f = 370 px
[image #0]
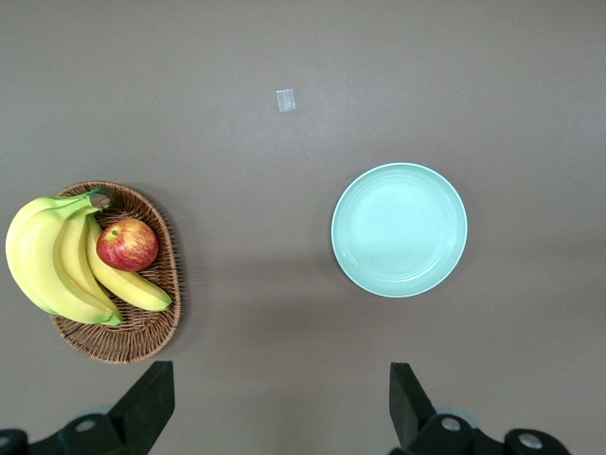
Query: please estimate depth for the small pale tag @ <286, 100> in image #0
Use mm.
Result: approx. 531mm
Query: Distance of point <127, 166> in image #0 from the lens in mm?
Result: approx. 549mm
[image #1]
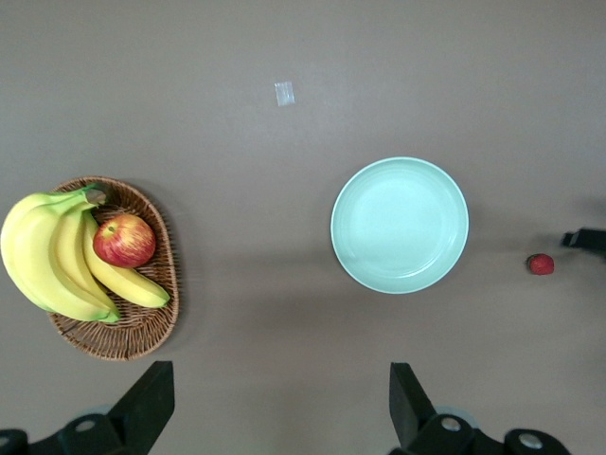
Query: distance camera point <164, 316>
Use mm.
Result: approx. 560mm
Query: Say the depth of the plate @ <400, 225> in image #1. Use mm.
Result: approx. 544mm
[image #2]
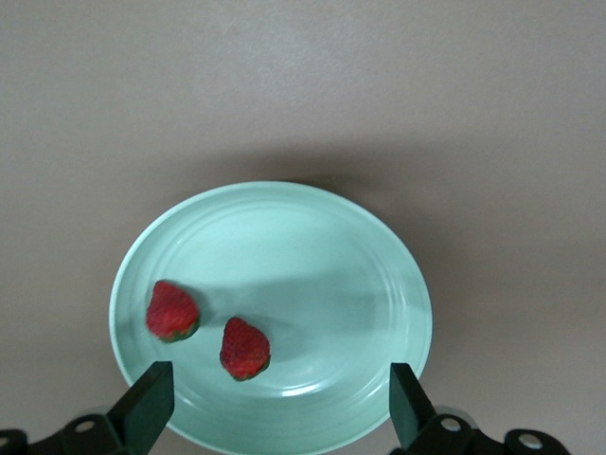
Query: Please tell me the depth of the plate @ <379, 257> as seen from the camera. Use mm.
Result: approx. 229mm
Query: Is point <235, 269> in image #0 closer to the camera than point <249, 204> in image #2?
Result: nope
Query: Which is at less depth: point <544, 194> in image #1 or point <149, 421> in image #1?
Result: point <149, 421> in image #1
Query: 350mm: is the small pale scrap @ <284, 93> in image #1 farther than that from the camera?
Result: yep
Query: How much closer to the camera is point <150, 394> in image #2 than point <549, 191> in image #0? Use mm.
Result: 415mm
